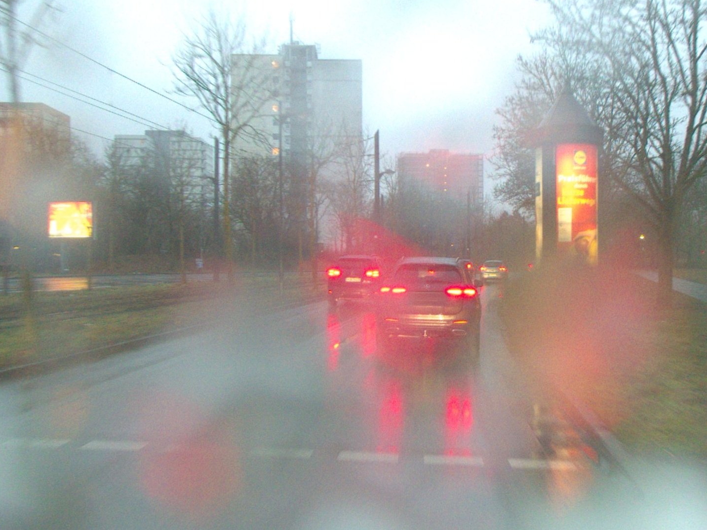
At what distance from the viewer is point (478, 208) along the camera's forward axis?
1308 cm

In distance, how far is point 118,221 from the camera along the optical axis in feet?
223

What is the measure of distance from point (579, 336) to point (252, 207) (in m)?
40.7

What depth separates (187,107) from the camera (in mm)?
21215

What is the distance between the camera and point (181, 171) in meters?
43.6

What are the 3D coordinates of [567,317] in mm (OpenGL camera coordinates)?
(4864, -1136, -17844)

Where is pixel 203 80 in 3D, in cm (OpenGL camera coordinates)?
(-416, 489, -2248)

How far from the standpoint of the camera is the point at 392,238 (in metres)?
13.2

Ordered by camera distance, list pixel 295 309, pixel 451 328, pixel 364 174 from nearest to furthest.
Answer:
pixel 451 328, pixel 295 309, pixel 364 174

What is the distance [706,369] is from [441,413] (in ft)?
14.8

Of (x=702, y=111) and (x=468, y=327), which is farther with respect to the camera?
(x=702, y=111)

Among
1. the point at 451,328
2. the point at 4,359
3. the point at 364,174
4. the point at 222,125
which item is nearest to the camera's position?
the point at 4,359

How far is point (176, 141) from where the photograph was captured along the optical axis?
144 feet

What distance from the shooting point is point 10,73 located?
12.7 metres

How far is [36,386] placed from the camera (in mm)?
9999

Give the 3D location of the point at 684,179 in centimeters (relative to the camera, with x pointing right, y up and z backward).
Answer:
(900, 222, -2118)

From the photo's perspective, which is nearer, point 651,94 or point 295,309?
point 651,94

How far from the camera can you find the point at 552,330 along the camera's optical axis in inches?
624

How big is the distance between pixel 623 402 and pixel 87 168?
29786 mm

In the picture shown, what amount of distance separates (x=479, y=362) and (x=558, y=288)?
5.71 m

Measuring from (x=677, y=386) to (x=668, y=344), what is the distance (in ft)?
13.4

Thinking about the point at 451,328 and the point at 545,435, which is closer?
the point at 545,435

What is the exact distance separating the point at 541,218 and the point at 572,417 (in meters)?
10.6
